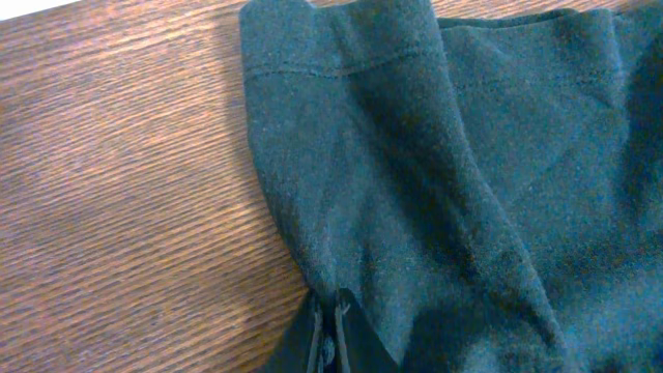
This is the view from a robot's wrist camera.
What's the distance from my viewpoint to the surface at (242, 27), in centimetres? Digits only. 11.6
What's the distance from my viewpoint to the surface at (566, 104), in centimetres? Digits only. 12.3
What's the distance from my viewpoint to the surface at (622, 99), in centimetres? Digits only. 12.5
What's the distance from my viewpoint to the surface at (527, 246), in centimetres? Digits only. 11.0
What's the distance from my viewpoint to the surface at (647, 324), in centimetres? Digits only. 10.6
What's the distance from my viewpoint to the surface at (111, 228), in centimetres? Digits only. 10.1
